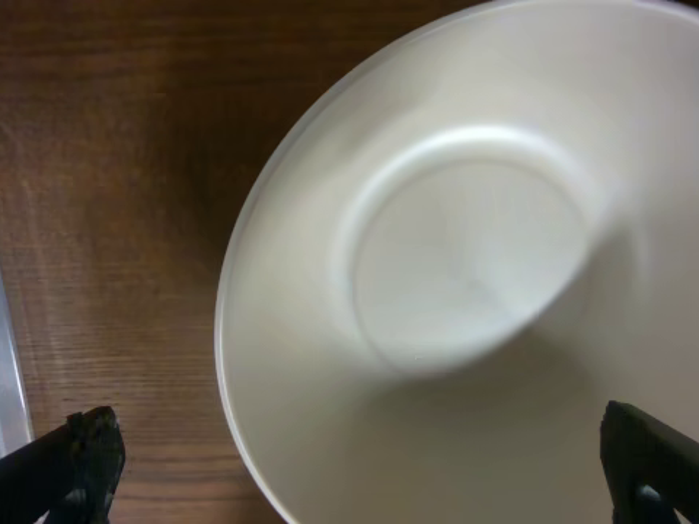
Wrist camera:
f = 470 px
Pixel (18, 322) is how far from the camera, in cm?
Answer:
Roughly 18.3 cm.
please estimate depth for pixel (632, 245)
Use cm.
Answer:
It's about 18.3 cm away.
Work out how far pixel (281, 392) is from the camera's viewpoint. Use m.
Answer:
I'd estimate 0.144 m.
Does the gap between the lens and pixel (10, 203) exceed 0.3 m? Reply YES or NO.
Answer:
NO
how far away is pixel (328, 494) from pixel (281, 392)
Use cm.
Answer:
Around 3.5 cm, point to point.
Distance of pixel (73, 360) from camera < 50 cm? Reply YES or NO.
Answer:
YES
